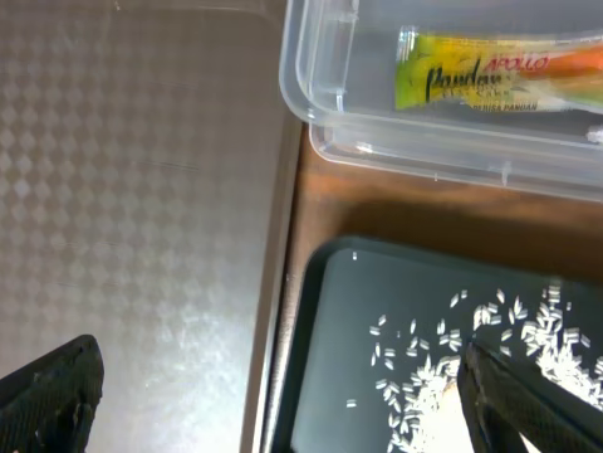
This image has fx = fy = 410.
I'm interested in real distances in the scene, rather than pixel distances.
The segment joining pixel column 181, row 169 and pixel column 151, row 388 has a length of 155 mm.
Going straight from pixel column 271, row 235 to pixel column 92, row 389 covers 186 mm.
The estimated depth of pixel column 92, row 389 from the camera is 85 mm.
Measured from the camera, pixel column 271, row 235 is 267 mm away.
